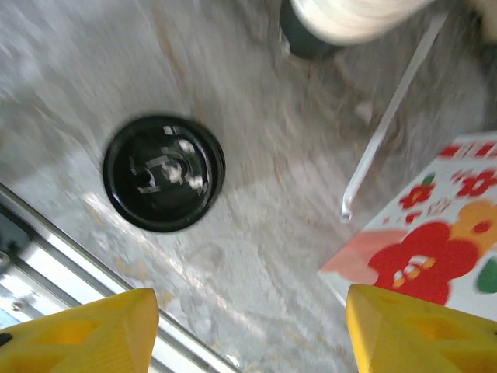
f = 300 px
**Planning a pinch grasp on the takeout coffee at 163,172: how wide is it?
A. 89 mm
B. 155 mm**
A. 89 mm

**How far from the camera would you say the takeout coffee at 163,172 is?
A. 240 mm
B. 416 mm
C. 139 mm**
A. 240 mm

